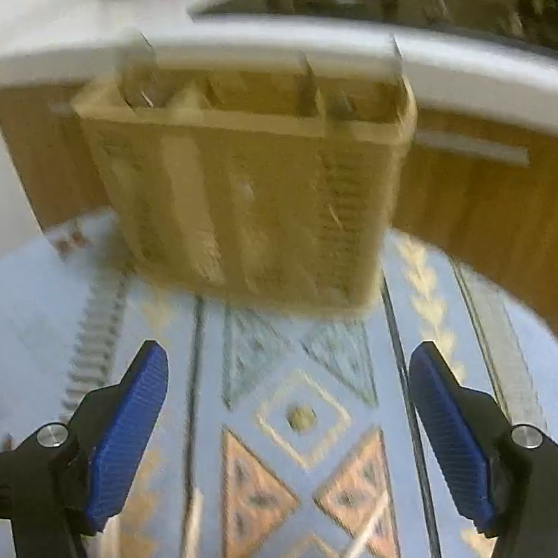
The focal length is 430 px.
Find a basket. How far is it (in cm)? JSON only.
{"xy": [248, 183], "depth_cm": 22.7}
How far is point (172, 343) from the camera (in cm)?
28.4
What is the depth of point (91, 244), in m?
0.354
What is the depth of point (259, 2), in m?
0.543
